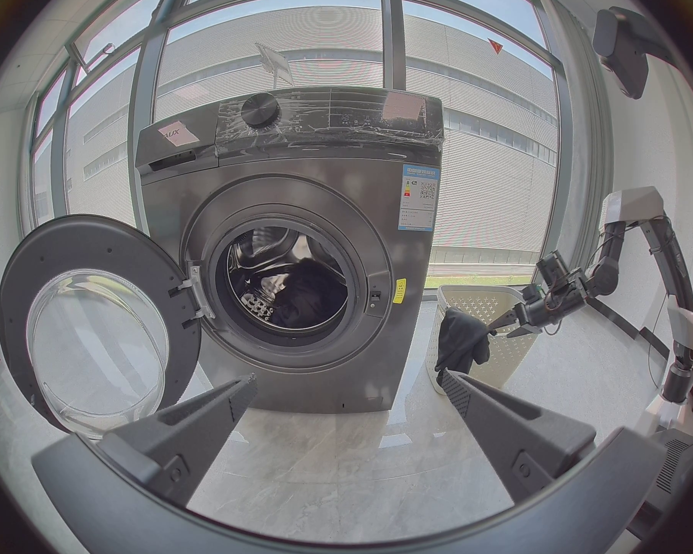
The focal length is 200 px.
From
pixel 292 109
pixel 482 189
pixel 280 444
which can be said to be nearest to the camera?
pixel 292 109

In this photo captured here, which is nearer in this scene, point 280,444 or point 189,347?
point 189,347

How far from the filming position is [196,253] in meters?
0.34

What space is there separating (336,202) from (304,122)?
0.14 meters

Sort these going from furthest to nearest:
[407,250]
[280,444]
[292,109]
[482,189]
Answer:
1. [482,189]
2. [280,444]
3. [407,250]
4. [292,109]

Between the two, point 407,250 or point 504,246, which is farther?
point 504,246

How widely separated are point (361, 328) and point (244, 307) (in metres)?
0.30

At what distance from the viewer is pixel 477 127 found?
87.6 cm

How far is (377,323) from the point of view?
41.9 cm

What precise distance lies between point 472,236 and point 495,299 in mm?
627

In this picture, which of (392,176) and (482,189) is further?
(482,189)

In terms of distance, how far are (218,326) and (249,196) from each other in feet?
1.04

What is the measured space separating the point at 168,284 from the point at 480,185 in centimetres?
150.1

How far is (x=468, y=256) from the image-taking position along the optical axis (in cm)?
123.3

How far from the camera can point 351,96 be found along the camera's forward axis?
23.9 centimetres

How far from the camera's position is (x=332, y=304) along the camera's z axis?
52.0 centimetres

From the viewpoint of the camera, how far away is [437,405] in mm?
596

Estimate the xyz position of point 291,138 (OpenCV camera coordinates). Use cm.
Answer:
(-8.4, -21.0, 25.7)

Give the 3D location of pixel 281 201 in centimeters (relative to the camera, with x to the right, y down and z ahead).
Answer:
(-11.0, -12.8, 31.3)

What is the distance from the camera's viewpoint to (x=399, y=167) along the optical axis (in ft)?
0.94

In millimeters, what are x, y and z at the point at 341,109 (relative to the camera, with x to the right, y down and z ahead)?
(-8, -253, 244)

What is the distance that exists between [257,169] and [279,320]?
15.01 inches

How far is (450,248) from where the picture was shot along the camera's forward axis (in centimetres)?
119.7
